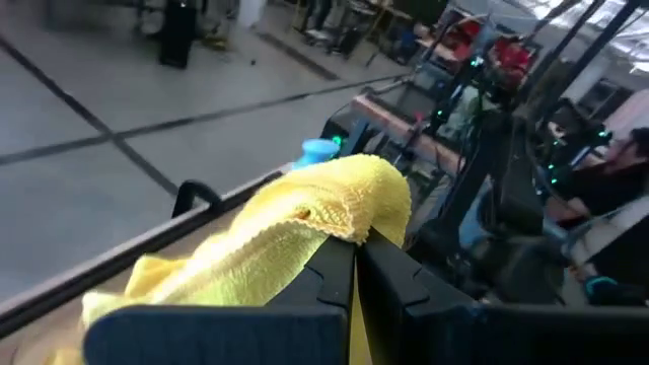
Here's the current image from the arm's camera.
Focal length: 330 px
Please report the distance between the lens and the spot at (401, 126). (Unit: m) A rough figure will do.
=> 1.59
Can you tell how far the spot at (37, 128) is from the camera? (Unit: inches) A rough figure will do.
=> 69
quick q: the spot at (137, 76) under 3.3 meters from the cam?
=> Yes
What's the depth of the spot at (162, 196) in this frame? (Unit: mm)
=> 1747
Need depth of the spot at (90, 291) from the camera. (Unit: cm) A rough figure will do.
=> 44
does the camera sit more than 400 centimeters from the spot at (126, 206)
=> No
